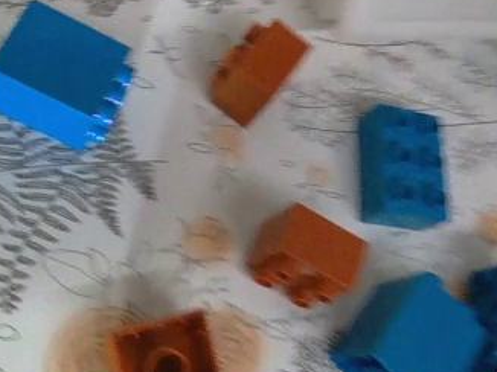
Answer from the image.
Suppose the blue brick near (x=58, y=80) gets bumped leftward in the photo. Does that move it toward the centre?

no

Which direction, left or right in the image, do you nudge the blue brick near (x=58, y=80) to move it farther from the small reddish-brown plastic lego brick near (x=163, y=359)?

left

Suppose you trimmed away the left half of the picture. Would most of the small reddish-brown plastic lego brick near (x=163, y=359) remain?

no

